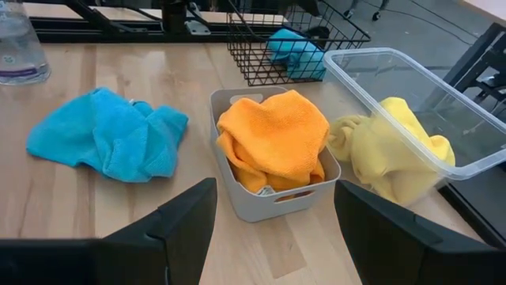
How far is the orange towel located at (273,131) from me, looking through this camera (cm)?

32.7

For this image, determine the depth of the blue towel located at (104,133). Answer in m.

0.332

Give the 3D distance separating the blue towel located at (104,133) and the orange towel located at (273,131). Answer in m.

0.220

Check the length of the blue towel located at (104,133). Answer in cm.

19.7

